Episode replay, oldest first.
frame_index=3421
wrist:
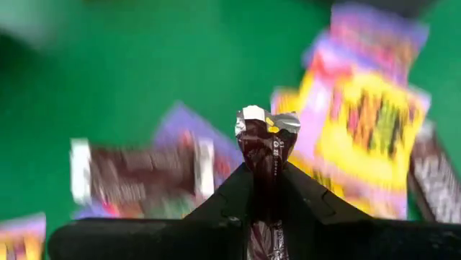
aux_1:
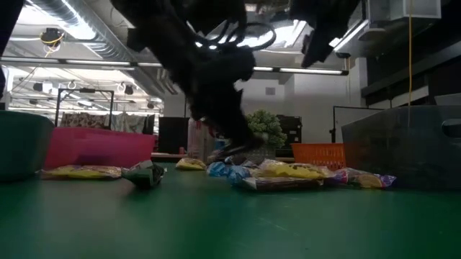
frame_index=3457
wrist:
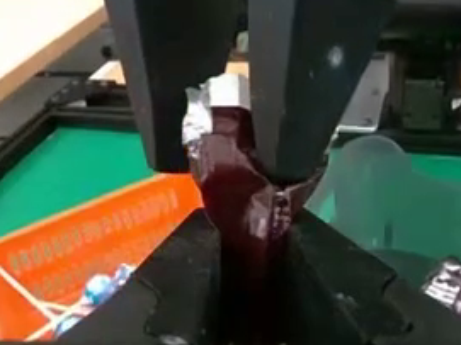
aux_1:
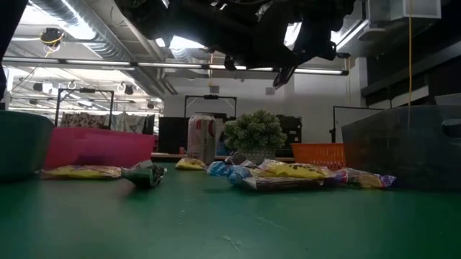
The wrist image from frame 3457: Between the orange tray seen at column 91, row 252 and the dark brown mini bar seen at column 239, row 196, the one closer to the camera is the dark brown mini bar.
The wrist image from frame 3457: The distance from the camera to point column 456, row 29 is 15 inches.
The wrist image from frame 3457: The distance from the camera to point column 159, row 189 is 15 inches.
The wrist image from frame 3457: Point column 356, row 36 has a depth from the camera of 4 inches.
